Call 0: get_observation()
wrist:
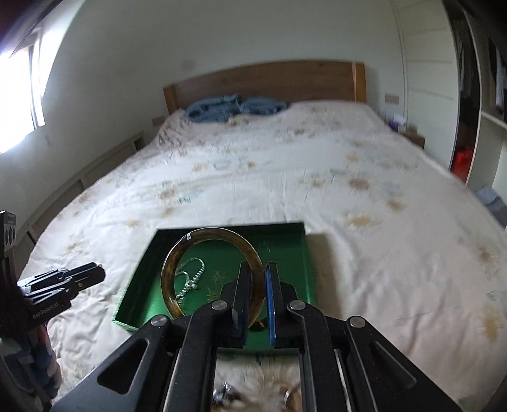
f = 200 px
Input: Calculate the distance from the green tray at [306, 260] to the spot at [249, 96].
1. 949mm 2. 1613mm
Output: 2. 1613mm
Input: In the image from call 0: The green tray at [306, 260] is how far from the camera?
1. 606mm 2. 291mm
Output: 2. 291mm
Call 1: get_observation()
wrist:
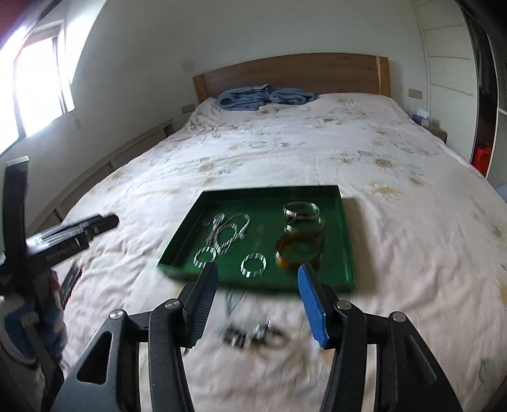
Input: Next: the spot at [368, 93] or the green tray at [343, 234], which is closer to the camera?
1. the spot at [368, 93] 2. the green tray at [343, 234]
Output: 2. the green tray at [343, 234]
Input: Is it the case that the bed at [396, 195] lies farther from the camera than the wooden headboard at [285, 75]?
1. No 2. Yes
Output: 1. No
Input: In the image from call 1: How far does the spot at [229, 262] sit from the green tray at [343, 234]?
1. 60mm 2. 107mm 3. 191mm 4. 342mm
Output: 3. 191mm
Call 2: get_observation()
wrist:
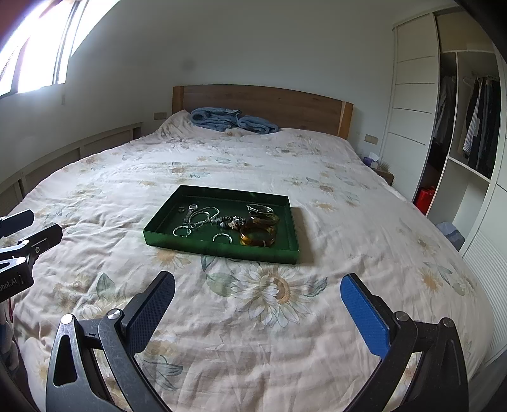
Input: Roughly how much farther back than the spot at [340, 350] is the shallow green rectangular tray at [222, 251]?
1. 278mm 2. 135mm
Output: 2. 135mm
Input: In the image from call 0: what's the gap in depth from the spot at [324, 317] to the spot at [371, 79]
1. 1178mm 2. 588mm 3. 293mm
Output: 1. 1178mm
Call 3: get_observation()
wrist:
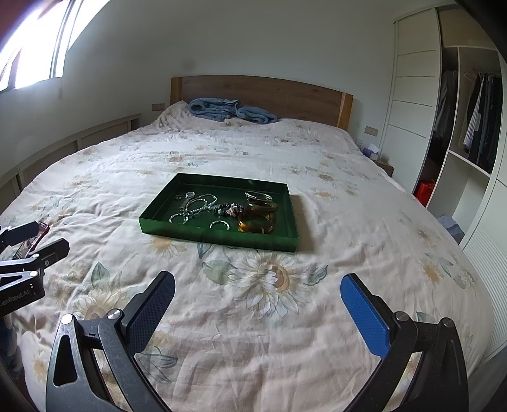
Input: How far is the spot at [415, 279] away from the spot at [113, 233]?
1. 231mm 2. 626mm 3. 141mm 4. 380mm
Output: 2. 626mm
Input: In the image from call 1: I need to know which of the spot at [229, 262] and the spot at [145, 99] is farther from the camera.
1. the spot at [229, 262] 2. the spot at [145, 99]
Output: 2. the spot at [145, 99]
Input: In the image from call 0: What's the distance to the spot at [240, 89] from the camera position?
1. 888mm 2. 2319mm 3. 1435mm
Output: 3. 1435mm
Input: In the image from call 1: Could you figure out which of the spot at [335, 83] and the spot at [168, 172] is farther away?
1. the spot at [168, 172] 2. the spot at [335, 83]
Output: 2. the spot at [335, 83]
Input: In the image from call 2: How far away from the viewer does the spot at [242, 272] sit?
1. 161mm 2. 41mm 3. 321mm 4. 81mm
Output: 3. 321mm
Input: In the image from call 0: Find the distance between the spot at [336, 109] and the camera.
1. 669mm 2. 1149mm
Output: 2. 1149mm
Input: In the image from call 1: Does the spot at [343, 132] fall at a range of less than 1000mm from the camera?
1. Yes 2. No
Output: 1. Yes
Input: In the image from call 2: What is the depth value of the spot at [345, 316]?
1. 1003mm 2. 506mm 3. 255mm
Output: 3. 255mm
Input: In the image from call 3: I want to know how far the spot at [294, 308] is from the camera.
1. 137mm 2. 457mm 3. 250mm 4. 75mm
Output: 3. 250mm
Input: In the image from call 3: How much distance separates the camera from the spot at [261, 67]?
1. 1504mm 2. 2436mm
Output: 1. 1504mm
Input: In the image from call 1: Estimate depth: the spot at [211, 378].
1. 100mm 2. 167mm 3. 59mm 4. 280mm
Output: 2. 167mm
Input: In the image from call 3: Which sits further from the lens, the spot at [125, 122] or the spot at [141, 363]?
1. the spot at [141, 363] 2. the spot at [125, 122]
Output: 2. the spot at [125, 122]
